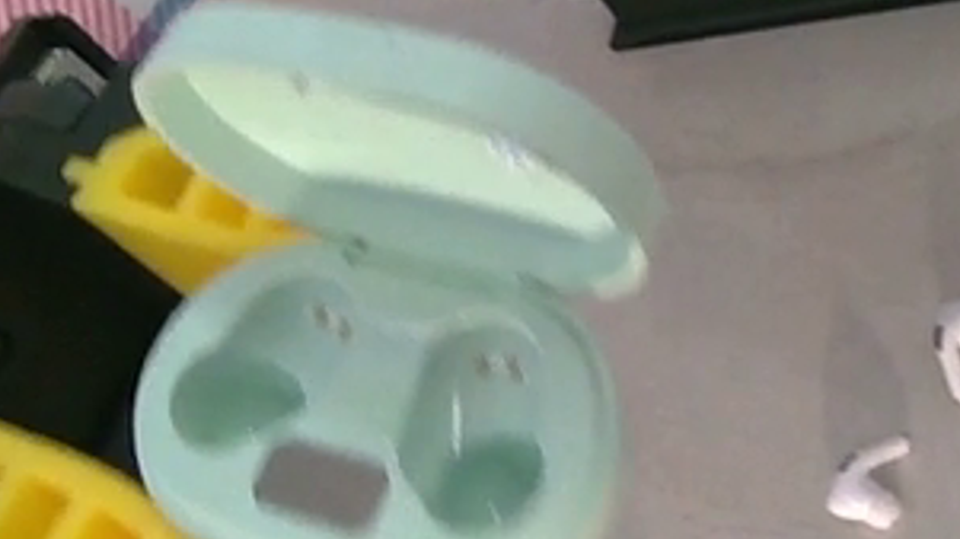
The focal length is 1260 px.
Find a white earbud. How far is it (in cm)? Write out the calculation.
Location: (862, 499)
Opposite edges: (861, 522), (873, 446)
Span in the image = √((873 - 861)² + (522 - 446)²) = 77 px
True span ≈ 2.4 cm
Distance from the camera = focal length · true span / span in the image = 1260 · 2.4 / 77 = 39.3 cm
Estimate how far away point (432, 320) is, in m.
0.144
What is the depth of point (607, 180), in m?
0.119
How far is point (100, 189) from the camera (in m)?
0.169
